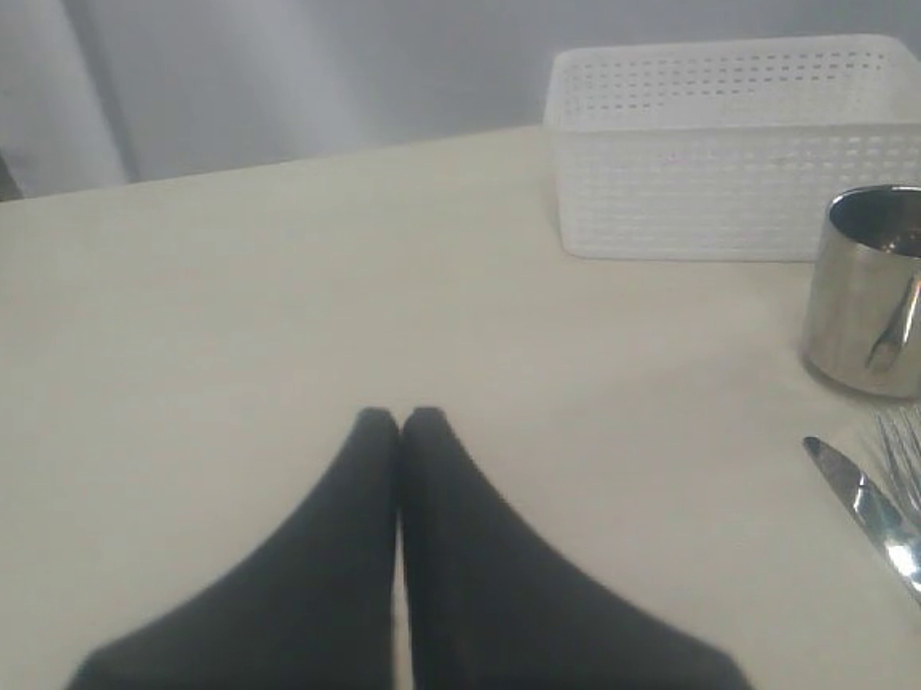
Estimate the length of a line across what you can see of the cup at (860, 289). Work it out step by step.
Actual span: about 9.4 cm
Edges: (860, 188), (860, 393)
Span in pixels = 393 - 188 = 205 px
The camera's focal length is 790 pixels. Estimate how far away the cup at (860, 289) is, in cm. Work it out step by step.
Depth = focal length * actual span / span in pixels = 790 * 9.4 / 205 = 36.2 cm
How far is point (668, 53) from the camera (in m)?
0.561
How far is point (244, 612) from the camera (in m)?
0.062
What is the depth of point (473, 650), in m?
0.056
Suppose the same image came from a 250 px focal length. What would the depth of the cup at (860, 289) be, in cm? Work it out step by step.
Depth = focal length * actual span / span in pixels = 250 * 9.4 / 205 = 11.5 cm
